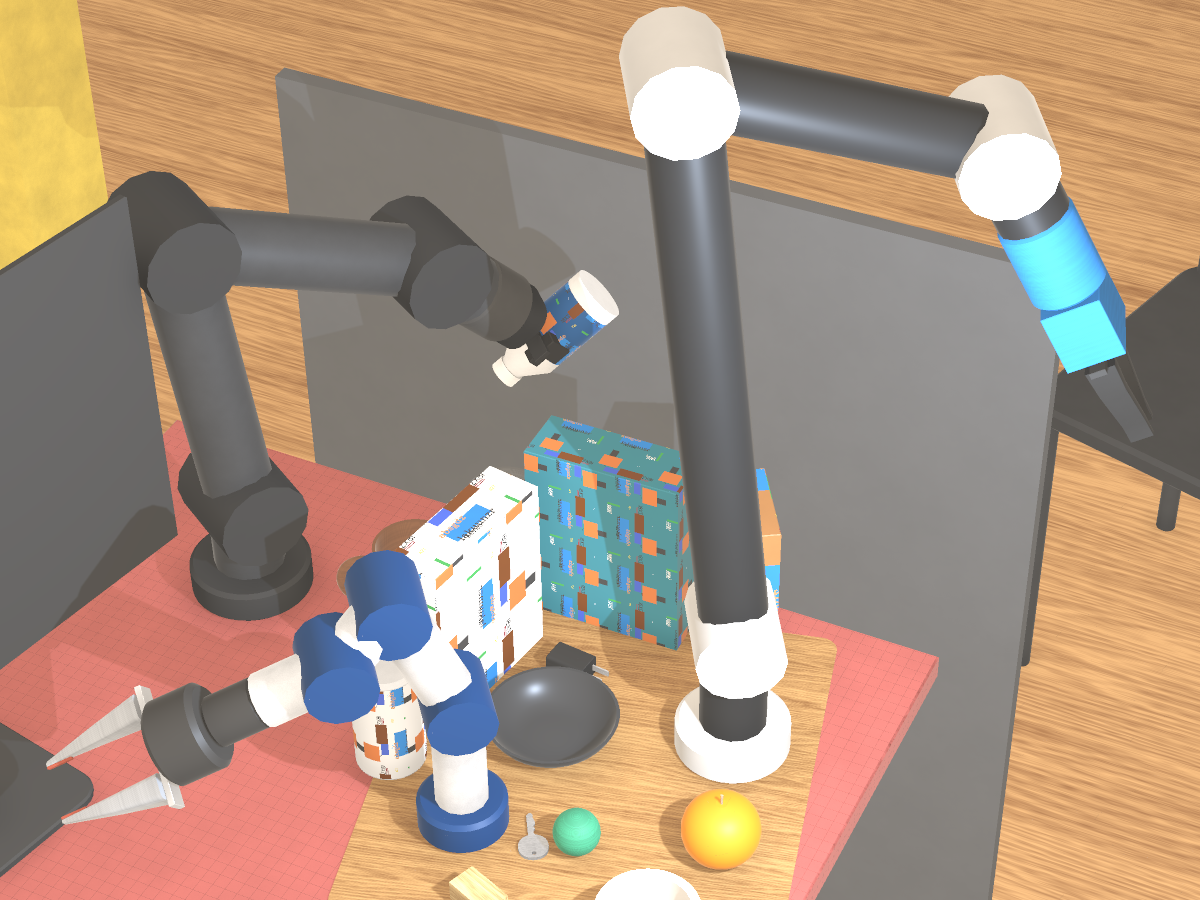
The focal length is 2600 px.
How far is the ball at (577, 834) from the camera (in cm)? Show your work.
True size: about 4.1 cm
Edge pixels: (577, 808), (577, 855)
Apparent size = 855 - 808 = 47 px
Distance from the camera = focal length * true size / apparent size = 2600 * 4.1 / 47 = 226.8 cm
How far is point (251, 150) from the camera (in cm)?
467.7
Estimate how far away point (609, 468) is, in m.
2.41
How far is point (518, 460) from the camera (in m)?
3.00
